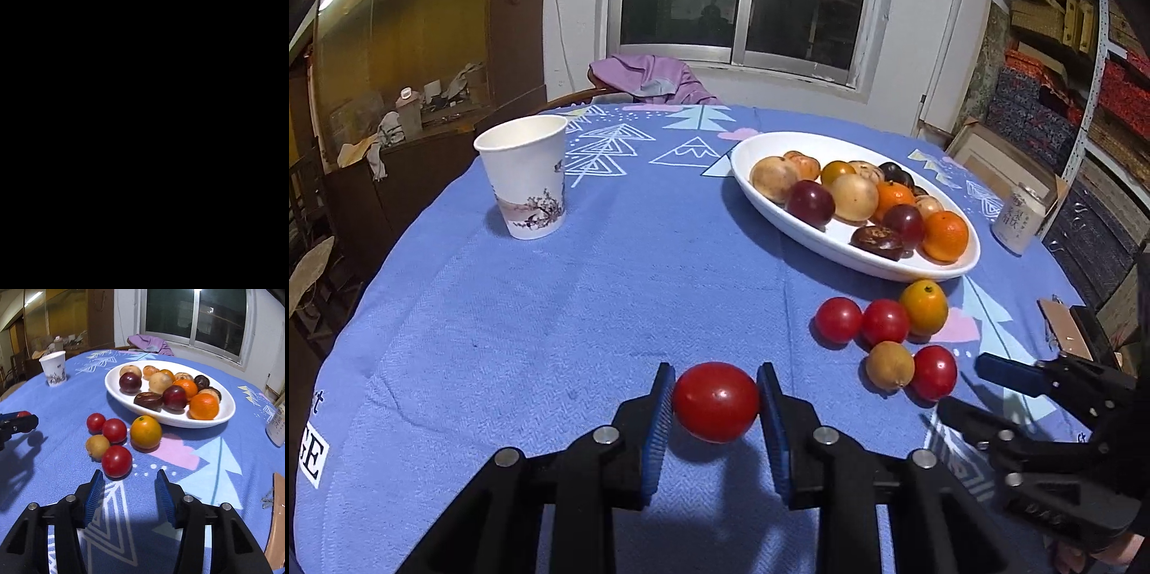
the orange at <146, 431> camera distance (inches) ... 5.7
lens-to-tan fruit at <97, 445> distance (inches) ... 5.4
the white oval plate at <173, 420> distance to camera (inches) ... 6.1
the loose red tomato at <116, 461> depth (inches) ... 4.9
the tan fruit at <97, 445> distance from the white oval plate at <173, 420> (inches) ... 3.5
distant one of the point at <151, 504>, the point at <25, 449> ... point at <25, 449>
the point at <218, 476> camera depth (inches) ... 5.6
the point at <114, 493> depth (inches) ... 4.8
